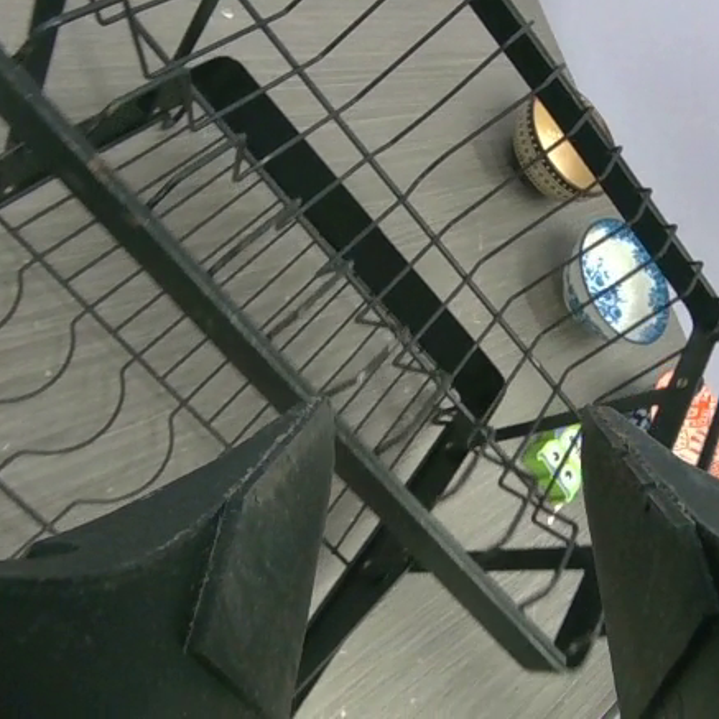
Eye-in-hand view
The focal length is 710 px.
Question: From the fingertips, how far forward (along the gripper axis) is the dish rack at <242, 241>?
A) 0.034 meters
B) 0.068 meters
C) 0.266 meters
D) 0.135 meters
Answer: C

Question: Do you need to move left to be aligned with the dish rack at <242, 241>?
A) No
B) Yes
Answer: B

